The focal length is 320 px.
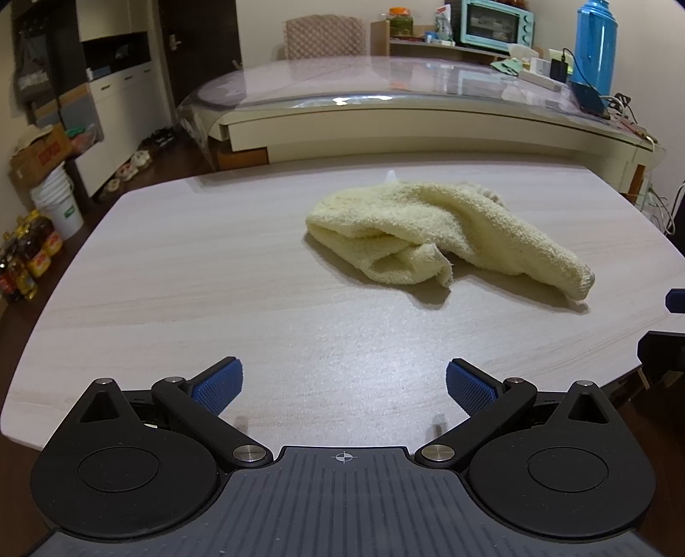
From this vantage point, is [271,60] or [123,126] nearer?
[271,60]

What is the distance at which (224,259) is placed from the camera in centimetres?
28.3

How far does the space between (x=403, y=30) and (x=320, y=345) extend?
1.78m

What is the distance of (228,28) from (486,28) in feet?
7.45

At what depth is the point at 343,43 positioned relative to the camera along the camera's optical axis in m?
1.30

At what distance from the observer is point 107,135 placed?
1.66m

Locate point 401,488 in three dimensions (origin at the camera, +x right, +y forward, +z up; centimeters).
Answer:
(1.1, 5.3, -4.0)

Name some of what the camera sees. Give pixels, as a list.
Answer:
- table [171, 278]

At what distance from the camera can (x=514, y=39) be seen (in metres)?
1.16

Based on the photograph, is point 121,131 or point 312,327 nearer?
point 312,327

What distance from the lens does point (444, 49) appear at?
1.31 metres

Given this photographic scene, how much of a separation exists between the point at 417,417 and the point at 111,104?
2716mm

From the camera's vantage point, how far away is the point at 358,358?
21.0 centimetres

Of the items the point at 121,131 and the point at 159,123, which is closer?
the point at 121,131

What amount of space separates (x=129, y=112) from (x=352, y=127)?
2630mm

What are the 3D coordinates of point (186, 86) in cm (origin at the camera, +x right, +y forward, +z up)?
(-157.7, 245.3, 196.4)

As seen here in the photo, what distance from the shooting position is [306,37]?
1251mm

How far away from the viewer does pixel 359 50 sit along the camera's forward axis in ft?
4.36
